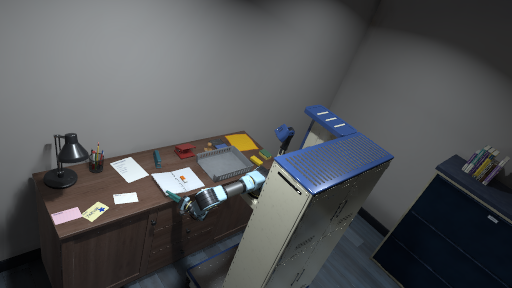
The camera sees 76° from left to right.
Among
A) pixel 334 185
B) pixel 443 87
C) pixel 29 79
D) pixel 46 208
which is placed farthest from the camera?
pixel 443 87

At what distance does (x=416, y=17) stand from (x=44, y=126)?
3.01m

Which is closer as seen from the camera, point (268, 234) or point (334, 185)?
point (334, 185)

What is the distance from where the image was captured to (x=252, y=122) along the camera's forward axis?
2.98 meters

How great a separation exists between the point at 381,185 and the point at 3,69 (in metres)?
3.27

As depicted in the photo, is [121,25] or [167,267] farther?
[167,267]

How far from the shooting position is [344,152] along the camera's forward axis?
5.747ft

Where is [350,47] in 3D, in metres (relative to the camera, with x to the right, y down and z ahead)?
(0.942, -0.962, 3.291)

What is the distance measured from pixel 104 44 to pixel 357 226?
3.00 m

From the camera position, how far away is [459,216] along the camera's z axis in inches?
100.74

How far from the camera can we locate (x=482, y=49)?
8.647 ft

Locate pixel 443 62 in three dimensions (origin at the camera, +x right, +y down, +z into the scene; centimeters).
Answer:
(162.1, -70.5, 285.4)

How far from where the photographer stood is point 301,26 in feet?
8.63

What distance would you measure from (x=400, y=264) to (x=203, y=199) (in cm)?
224.5

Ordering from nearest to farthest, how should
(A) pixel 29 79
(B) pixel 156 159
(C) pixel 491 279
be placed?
1. (A) pixel 29 79
2. (B) pixel 156 159
3. (C) pixel 491 279

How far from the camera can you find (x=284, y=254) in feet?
5.34

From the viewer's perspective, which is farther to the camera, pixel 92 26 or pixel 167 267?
pixel 167 267

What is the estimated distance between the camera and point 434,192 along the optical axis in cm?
266.3

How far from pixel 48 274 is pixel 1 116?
1.17m

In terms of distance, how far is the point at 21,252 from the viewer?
218.0cm

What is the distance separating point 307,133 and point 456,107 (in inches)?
58.82

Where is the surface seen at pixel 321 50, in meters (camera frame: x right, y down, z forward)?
(0.596, -0.851, 3.003)

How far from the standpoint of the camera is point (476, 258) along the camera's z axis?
8.283ft
